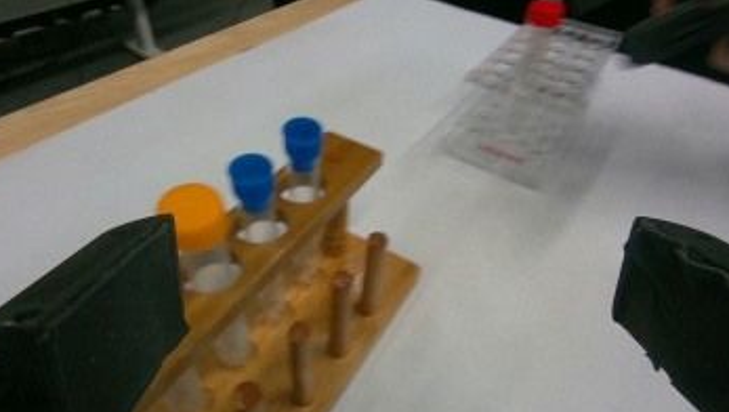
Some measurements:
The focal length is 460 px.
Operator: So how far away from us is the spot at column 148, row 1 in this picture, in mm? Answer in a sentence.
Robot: Relative to the camera, the spot at column 148, row 1 sits at a depth of 2144 millimetres.
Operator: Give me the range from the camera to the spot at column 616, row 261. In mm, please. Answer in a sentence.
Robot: The camera sees the spot at column 616, row 261 at a depth of 306 millimetres.
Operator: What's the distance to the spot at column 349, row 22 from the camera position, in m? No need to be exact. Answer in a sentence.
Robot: Looking through the camera, the spot at column 349, row 22 is about 0.57 metres away.
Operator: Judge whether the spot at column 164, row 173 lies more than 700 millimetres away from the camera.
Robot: No
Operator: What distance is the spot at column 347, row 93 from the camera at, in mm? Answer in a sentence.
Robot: From the lens, the spot at column 347, row 93 is about 447 millimetres away.
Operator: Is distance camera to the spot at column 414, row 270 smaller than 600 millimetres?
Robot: Yes
